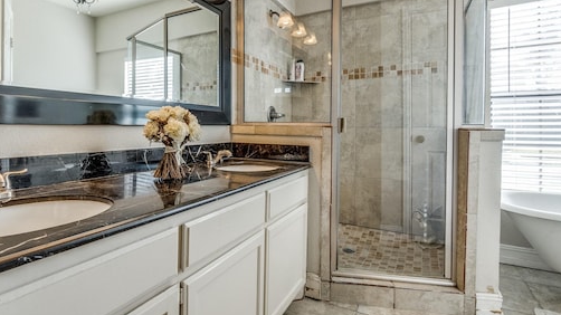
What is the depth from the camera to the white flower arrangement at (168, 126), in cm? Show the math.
Opposite edges: (143, 128), (200, 127)
True span across the view ≈ 23.1 cm
Span in pixels = √((200 − 143)² + (128 − 127)²) = 57 px
Focal length ≈ 320 px
Distance = focal length × true span ÷ span in pixels = 320 × 23.1 ÷ 57 = 129.7 cm
